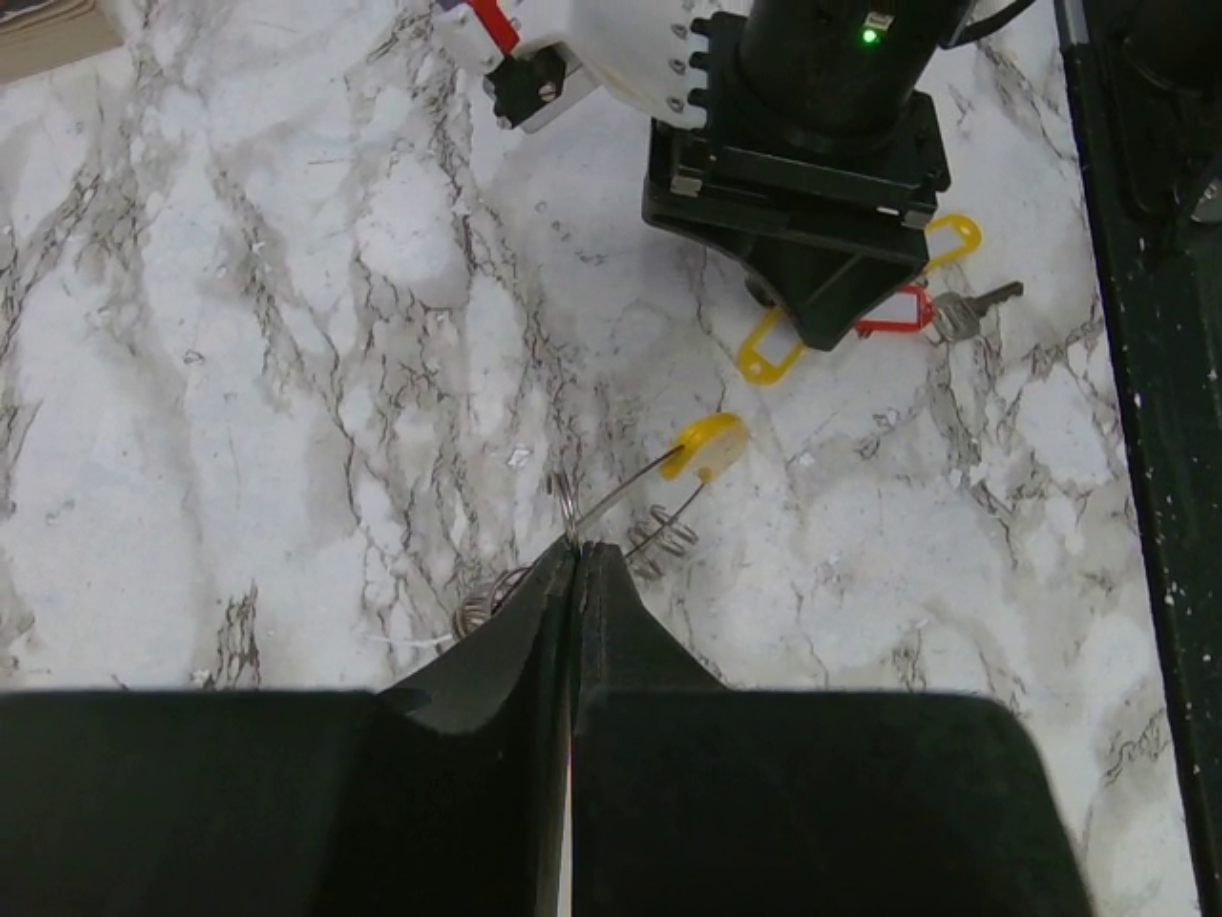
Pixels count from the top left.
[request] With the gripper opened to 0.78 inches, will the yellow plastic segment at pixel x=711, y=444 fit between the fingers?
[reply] No
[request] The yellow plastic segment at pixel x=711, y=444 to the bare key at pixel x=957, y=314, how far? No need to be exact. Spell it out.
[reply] Five inches
